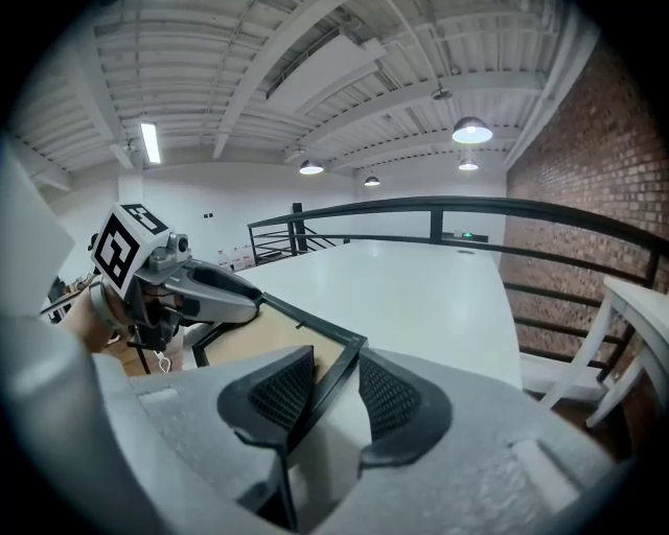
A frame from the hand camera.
**Question:** Okay, the point at x=267, y=173 versus the point at x=247, y=304: which one's closer to the camera? Tell me briefly.
**Answer:** The point at x=247, y=304 is nearer.

**Question:** How far are the point at x=459, y=309 and the point at x=247, y=304 from each other? Tell me briefly.
**Answer:** Somewhere around 0.28 m.

**Question:** Let me know the depth of the point at x=409, y=352. Tell me briefly.
**Answer:** I'd say 0.14 m.

**Question:** How far back from the point at x=459, y=309 is the point at x=223, y=157 along the optical axis? Tell me briefly.
**Answer:** Approximately 2.63 m.

**Question:** How much distance separates the camera from the point at x=259, y=150? Tell me briefly.
**Answer:** Approximately 3.37 m.

**Question:** What is the depth value of the point at x=220, y=214? Tell me briefly.
**Answer:** 3.11 m, roughly.

